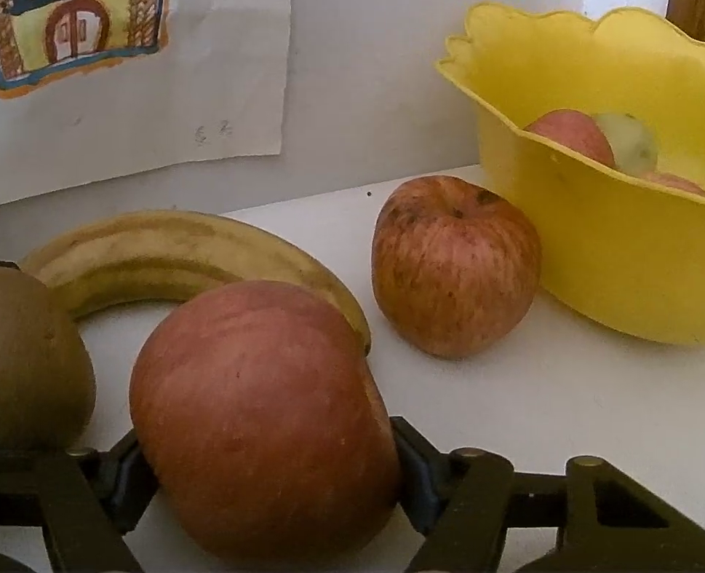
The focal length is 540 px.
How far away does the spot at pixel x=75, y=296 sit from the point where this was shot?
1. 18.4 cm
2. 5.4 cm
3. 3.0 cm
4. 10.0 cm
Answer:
1
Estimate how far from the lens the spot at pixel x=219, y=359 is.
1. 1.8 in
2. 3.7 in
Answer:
2
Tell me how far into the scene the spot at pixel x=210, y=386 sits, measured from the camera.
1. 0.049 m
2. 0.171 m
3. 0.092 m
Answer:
3
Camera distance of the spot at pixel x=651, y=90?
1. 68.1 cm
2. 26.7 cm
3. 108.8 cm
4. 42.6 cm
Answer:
2
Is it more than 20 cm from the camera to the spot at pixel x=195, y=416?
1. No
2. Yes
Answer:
1
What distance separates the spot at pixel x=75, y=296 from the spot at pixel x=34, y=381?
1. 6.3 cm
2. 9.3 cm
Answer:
1
